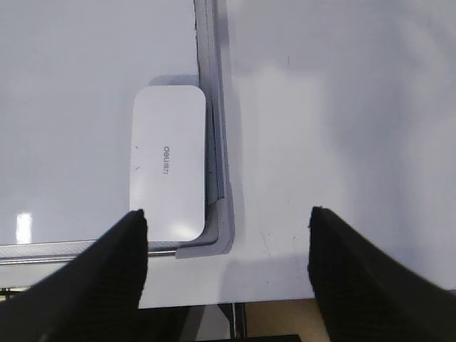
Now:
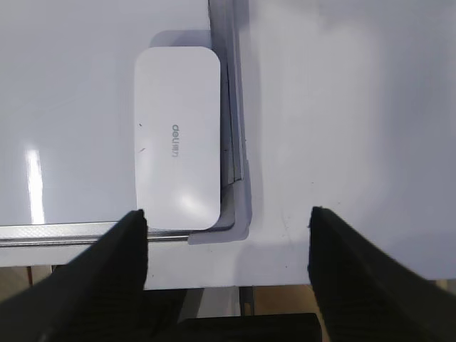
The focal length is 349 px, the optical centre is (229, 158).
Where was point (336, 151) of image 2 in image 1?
[308, 174]
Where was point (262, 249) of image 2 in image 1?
[245, 265]
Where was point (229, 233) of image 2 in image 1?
[213, 247]
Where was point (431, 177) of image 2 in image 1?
[392, 196]
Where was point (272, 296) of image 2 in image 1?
[256, 315]
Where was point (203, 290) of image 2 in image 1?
[190, 309]
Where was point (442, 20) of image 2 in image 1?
[388, 65]
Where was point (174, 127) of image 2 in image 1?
[165, 148]
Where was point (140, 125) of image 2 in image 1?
[136, 147]
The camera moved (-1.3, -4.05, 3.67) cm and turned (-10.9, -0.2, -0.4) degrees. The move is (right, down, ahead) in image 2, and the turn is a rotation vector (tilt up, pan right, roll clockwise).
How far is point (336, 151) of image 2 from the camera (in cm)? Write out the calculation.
In image 1: (308, 174)
Lens distortion: small
Corrected for the turn = (308, 174) rotated by (10.9, 0.2, 0.4) degrees = (310, 108)
Disparity in y = 108 - 151 = -43 px
Pixels from centre = 108 - 158 = -50 px
Depth = (focal length * move down - pixels from centre * move ahead) / disparity = (349 * (-4.05) - (-50) * 3.67) / (-43) = (-1413.45 - (-183.5)) / (-43) = -1229.95 / (-43) = 28.6 cm
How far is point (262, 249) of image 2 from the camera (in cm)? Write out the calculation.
In image 1: (245, 265)
Lens distortion: small
Corrected for the turn = (245, 265) rotated by (10.9, 0.2, 0.4) degrees = (245, 196)
Disparity in y = 196 - 249 = -53 px
Pixels from centre = 196 - 158 = 38 px
Depth = (focal length * move down - pixels from centre * move ahead) / disparity = (349 * (-4.05) - 38 * 3.67) / (-53) = (-1413.45 - 139.46) / (-53) = -1552.91 / (-53) = 29.3 cm
